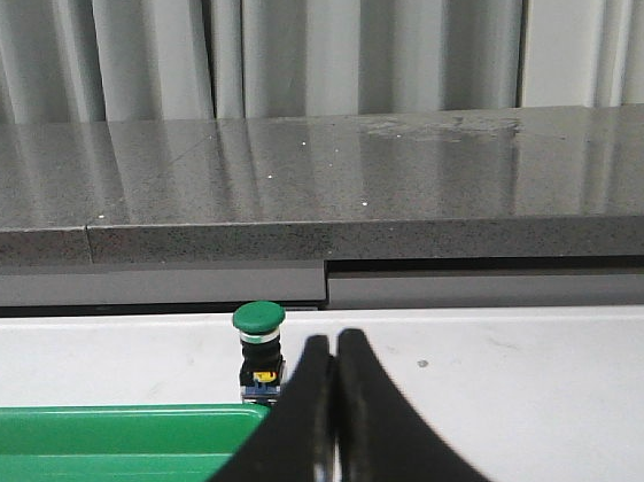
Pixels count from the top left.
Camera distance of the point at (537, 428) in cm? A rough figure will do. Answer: ~40 cm
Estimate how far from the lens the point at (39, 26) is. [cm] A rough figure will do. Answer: ~111 cm
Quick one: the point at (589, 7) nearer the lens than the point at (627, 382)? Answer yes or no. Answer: no
